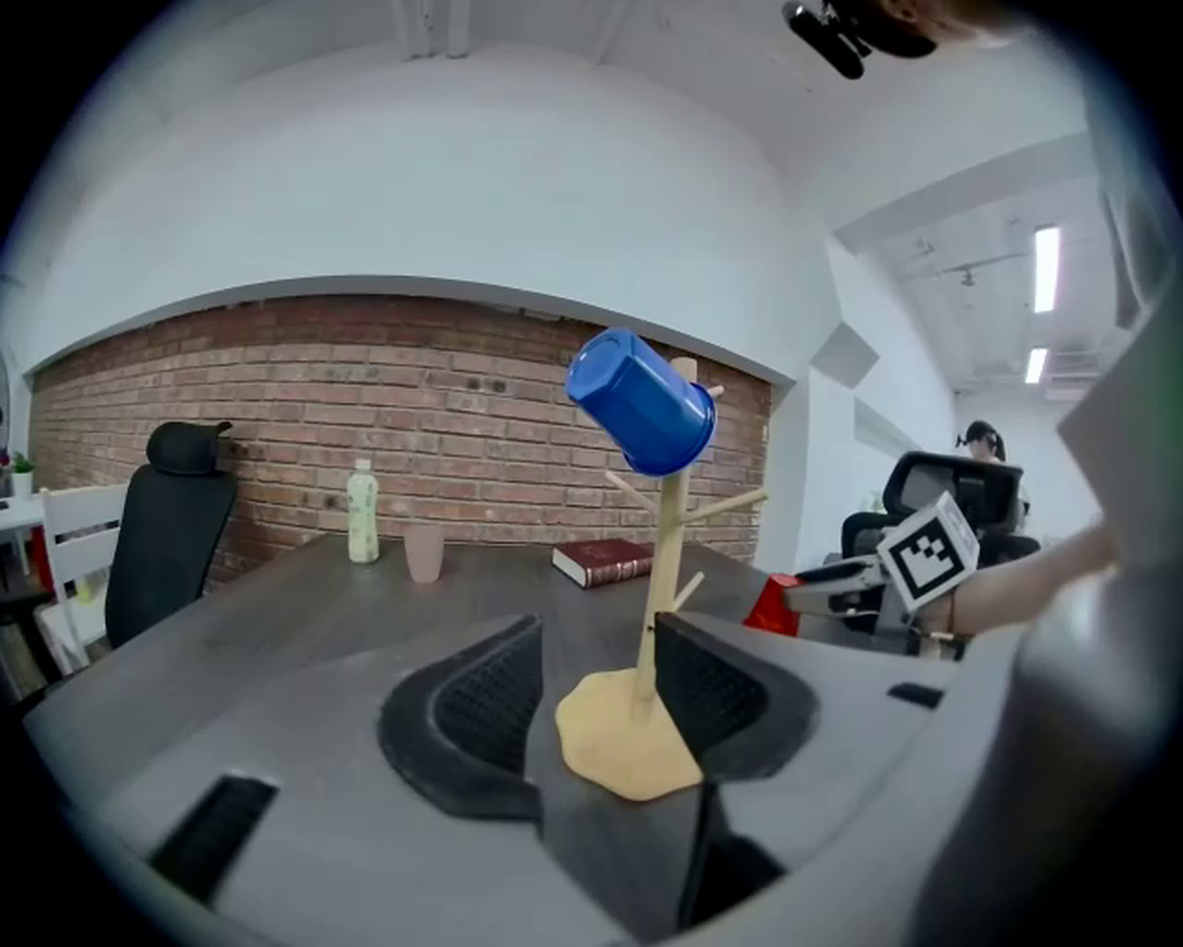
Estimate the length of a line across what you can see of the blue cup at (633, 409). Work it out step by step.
Physical span ~ 5.1 cm
Endpoints: (611, 437), (669, 365)
Span in pixels = sqrt((669 - 611)**2 + (437 - 365)**2) = 92 px
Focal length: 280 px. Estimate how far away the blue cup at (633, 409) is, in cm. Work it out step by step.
Depth = focal length * physical span / span in pixels = 280 * 5.1 / 92 = 15.5 cm
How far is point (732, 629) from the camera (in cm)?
8.8
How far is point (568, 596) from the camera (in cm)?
50.2
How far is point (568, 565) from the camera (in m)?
0.592
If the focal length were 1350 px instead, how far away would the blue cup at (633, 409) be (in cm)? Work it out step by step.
Depth = focal length * physical span / span in pixels = 1350 * 5.1 / 92 = 74.8 cm
